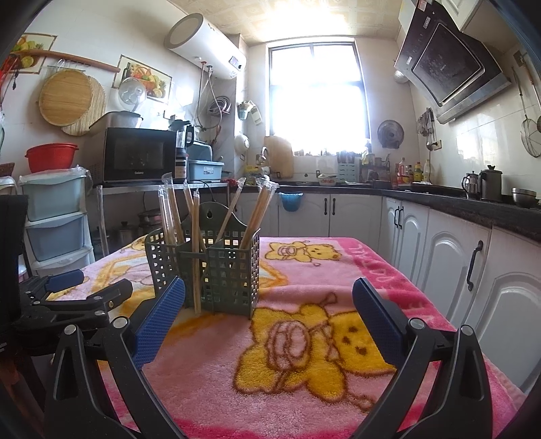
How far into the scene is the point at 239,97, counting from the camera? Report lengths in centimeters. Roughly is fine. 195 centimeters from the camera.
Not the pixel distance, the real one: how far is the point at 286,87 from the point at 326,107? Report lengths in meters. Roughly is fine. Best guess: 0.55 meters.
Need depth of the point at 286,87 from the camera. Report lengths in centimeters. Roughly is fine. Roughly 210 centimeters.
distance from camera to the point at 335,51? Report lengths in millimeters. Its depth is about 1834 millimeters.
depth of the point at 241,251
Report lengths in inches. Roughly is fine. That's 10 inches.
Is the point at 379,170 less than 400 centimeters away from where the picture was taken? yes
